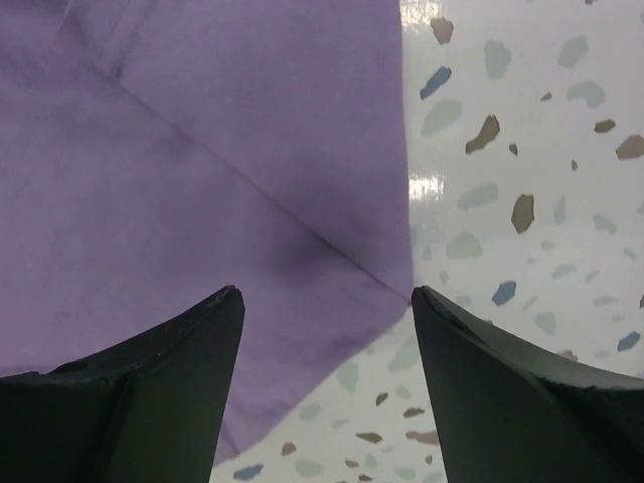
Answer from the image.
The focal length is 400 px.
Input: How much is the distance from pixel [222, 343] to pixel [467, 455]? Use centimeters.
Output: around 7.5 centimeters
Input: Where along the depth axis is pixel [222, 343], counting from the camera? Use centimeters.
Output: around 12.2 centimeters
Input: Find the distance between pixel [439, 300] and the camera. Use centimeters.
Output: around 12.6 centimeters
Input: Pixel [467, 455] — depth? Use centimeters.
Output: around 9.3 centimeters
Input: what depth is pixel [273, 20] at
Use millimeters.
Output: around 149 millimeters
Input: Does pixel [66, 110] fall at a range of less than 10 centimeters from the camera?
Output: nope
